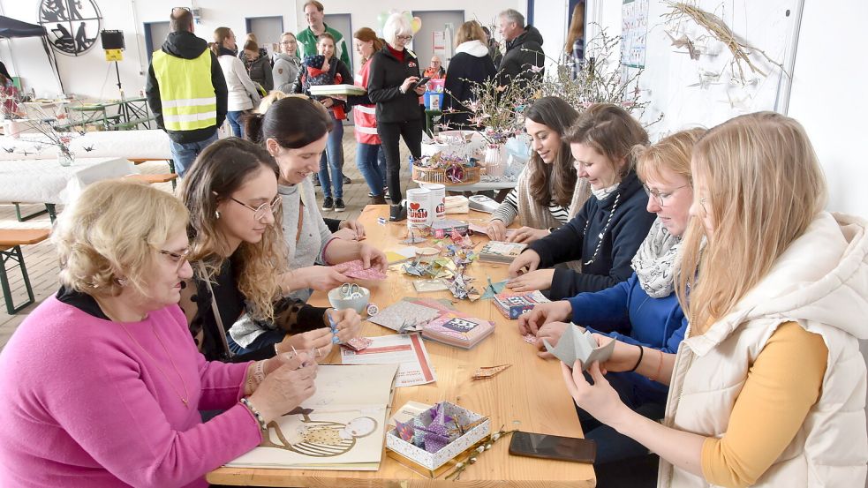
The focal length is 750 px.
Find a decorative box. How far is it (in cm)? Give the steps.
Position in the image: (446, 452)
Edge pixels: (397, 461), (490, 424)
Size in pixels = sqrt((490 - 397)^2 + (461 - 424)^2) = 100 px
Actual size: about 18.8 cm
Distance = focal length * actual size / size in pixels = 750 * 18.8 / 100 = 141.0 cm
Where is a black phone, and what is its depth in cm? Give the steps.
Position in the image: (553, 447)
Edge pixels: (509, 442), (596, 452)
Size in pixels = sqrt((596 - 509)^2 + (452 - 442)^2) = 88 px
Actual size: about 16.8 cm
Distance = focal length * actual size / size in pixels = 750 * 16.8 / 88 = 143.2 cm
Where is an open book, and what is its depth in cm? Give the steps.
Position in the image: (330, 424)
Edge pixels: (231, 467), (397, 366)
Size in pixels = sqrt((397 - 231)^2 + (467 - 366)^2) = 194 px
Actual size: about 39.2 cm
Distance = focal length * actual size / size in pixels = 750 * 39.2 / 194 = 151.5 cm
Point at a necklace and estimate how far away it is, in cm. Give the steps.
Position in the image: (153, 360)
Edge pixels: (94, 297), (189, 407)
Size in pixels = sqrt((189 - 94)^2 + (407 - 297)^2) = 145 px
Actual size: about 31.0 cm
Distance = focal length * actual size / size in pixels = 750 * 31.0 / 145 = 160.3 cm
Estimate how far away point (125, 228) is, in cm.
140.0
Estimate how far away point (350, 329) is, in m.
1.860
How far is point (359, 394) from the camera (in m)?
1.619
